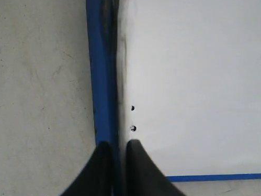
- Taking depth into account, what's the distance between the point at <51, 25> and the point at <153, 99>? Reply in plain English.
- Measured point to point, the point at <51, 25> and the point at <153, 99> are 0.152 m apart.
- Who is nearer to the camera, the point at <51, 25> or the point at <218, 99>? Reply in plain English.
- Between the point at <51, 25> and the point at <218, 99>, the one closer to the camera is the point at <218, 99>.
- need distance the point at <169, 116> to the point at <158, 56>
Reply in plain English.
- The straight-line distance between the point at <169, 116> and the point at <158, 56> is 0.062 m.
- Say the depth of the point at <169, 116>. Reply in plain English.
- The z-distance from the camera to the point at <169, 116> is 0.253 m.
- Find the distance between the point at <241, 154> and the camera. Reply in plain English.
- In camera coordinates, the point at <241, 154> has a depth of 0.233 m.
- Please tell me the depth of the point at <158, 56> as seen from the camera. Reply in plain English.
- The point at <158, 56> sits 0.263 m from the camera.
